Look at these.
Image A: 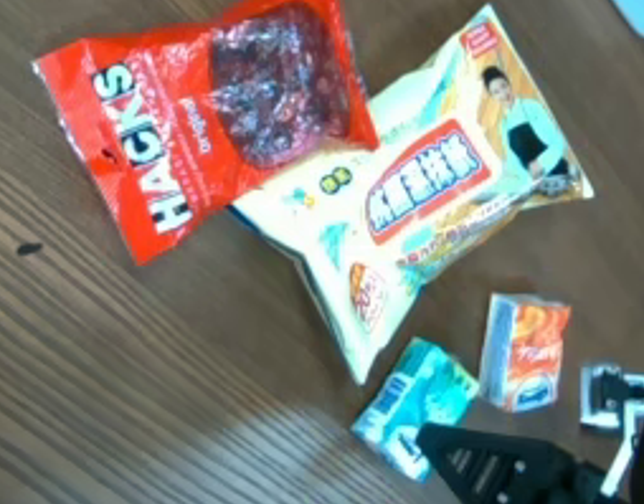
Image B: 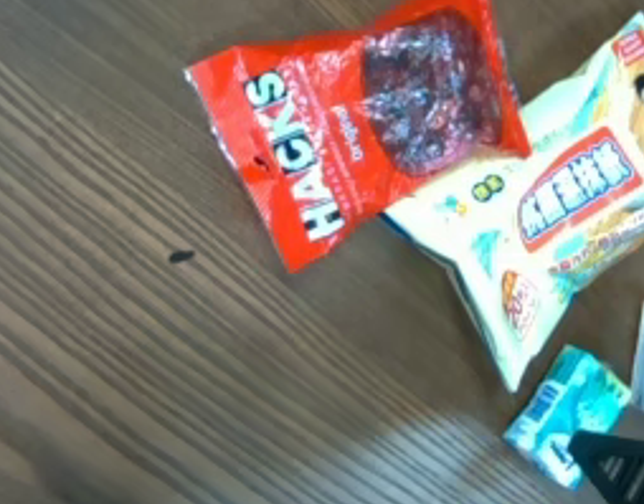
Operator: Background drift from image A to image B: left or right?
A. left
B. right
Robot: B
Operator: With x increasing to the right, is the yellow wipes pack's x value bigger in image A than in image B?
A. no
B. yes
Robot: A
